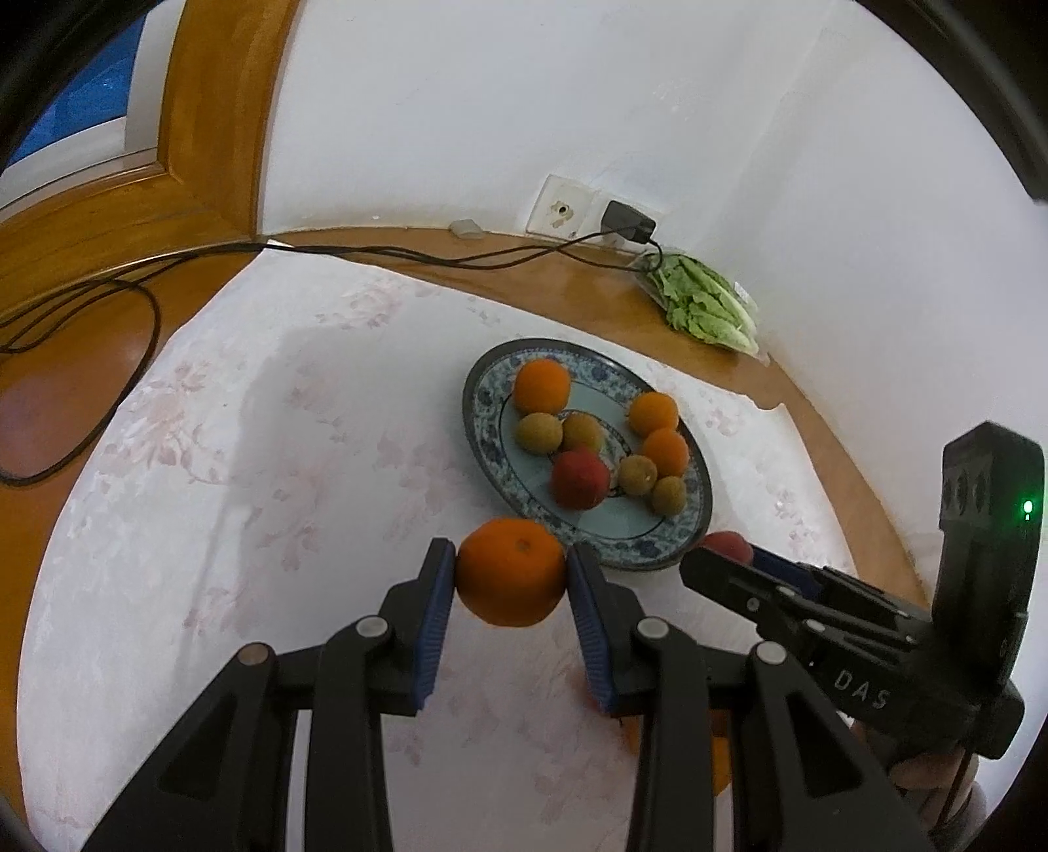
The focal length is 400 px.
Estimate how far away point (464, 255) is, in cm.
38.6
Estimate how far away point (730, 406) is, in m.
0.380
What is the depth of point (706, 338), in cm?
47.2
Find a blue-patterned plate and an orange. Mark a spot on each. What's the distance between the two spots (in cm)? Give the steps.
Blue-patterned plate: pixel (627, 533), depth ≈ 21.6 cm
Orange: pixel (511, 572), depth ≈ 11.1 cm
Difference in the image plane ≈ 6.8 cm
Depth difference = 21.6 - 11.1 = 10.5 cm
Total distance = sqrt(difference in the image plane^2 + depth difference^2) = sqrt(6.8^2 + 10.5^2) = 12.5 cm
